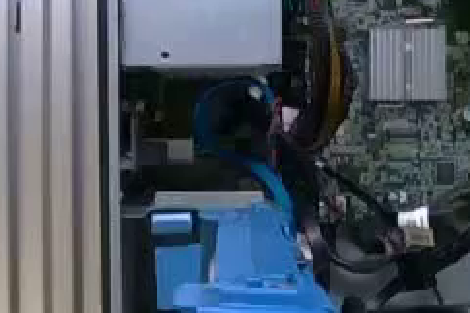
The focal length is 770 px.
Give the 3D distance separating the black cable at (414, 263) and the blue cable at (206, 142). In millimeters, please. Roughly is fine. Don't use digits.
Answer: One hundred twenty-eight millimetres.
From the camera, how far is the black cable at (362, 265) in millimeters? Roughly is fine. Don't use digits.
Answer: Four hundred forty-four millimetres.
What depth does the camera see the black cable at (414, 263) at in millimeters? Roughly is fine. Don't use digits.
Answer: Two hundred seventy-six millimetres.
